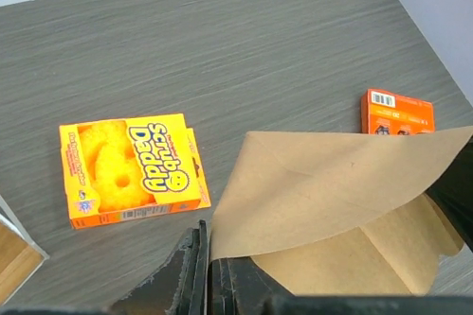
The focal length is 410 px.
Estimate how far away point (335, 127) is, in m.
0.553
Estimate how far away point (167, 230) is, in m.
0.455
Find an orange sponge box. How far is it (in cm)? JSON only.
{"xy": [134, 177], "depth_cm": 42.6}
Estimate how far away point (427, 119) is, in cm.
56.0
